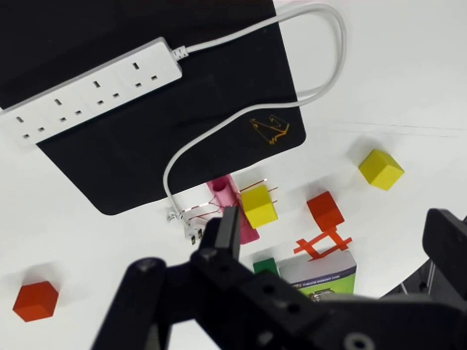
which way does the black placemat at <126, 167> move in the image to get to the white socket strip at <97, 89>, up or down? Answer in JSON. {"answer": "up"}
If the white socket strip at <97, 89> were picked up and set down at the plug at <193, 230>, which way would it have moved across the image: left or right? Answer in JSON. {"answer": "right"}
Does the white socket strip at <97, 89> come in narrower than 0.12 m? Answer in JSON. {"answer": true}
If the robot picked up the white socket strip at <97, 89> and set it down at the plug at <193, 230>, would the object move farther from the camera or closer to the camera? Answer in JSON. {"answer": "farther"}
